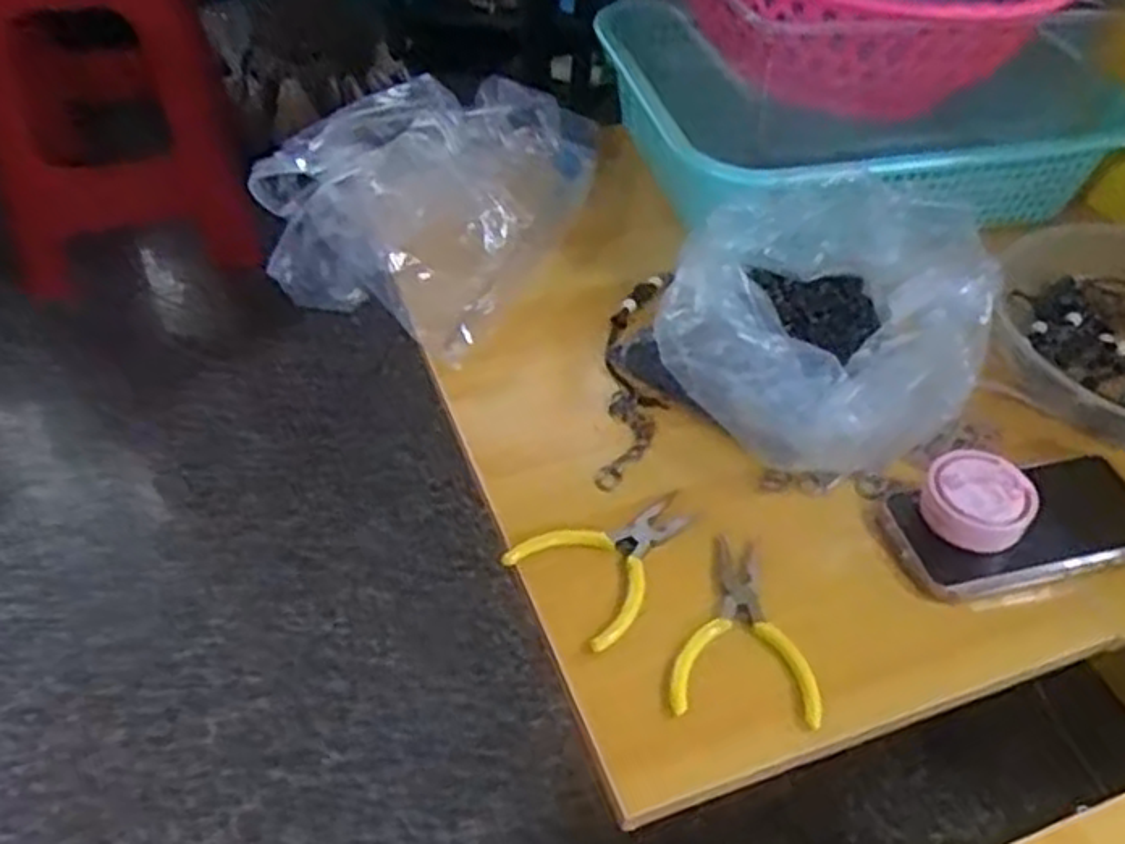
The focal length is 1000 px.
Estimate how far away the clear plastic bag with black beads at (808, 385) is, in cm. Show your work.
Edge pixels: (654, 322), (991, 322)
Real span parallel to the image plane ≈ 22.3 cm
Span in pixels = 991 - 654 = 337 px
Depth = focal length * real span / span in pixels = 1000 * 22.3 / 337 = 66.2 cm
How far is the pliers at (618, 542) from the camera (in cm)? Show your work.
Edge pixels: (501, 562), (689, 519)
Real span parallel to the image plane ≈ 11.0 cm
Span in pixels = sqrt((689 - 501)^2 + (562 - 519)^2) = 193 px
Depth = focal length * real span / span in pixels = 1000 * 11.0 / 193 = 57.0 cm
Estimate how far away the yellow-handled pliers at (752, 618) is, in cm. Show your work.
Edge pixels: (718, 537), (817, 729)
Real span parallel to the image plane ≈ 11.6 cm
Span in pixels = sqrt((817 - 718)^2 + (729 - 537)^2) = 216 px
Depth = focal length * real span / span in pixels = 1000 * 11.6 / 216 = 53.7 cm
